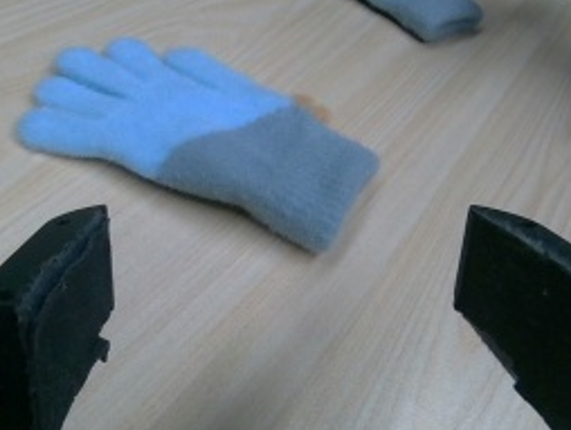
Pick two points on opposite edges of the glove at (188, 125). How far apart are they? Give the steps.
Physical span ≈ 12.9 cm
Edges: (53, 76), (361, 189)
Apparent span = √((361 − 53)² + (189 − 76)²) = 328 px
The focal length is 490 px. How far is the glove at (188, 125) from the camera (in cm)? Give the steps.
Distance from the camera = focal length × physical span / apparent span = 490 × 12.9 / 328 = 19.3 cm
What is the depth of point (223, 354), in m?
0.14
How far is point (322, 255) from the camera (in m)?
0.17
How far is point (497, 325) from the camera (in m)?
0.09
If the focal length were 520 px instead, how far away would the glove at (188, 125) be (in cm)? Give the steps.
Distance from the camera = focal length × physical span / apparent span = 520 × 12.9 / 328 = 20.5 cm
